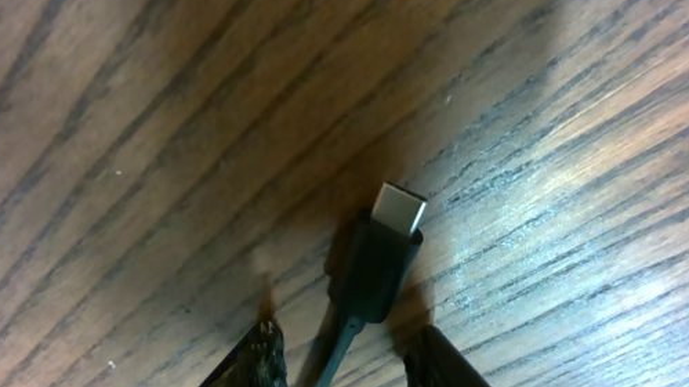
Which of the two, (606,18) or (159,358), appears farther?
(159,358)

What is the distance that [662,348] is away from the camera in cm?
9.9

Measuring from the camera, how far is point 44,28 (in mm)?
68

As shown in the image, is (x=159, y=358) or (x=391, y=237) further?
(x=159, y=358)

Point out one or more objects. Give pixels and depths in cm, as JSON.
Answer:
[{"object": "counter", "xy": [608, 101], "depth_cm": 7.2}]

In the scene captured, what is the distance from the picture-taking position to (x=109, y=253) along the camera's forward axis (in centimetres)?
8.8

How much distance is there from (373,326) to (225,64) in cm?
6.1

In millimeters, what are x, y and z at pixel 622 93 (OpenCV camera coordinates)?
(46, -16, 72)

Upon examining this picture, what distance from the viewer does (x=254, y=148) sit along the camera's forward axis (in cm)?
7.7

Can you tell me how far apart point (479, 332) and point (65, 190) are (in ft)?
0.285

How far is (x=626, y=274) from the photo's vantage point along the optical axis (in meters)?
0.089

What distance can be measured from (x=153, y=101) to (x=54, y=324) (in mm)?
58

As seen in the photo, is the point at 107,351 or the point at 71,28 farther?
the point at 107,351

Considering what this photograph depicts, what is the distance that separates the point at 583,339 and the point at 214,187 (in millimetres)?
85

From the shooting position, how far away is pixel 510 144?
0.076 metres

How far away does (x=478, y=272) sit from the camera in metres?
0.089

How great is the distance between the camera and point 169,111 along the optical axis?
7.4cm

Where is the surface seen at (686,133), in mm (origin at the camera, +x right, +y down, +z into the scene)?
(59, -10, 75)
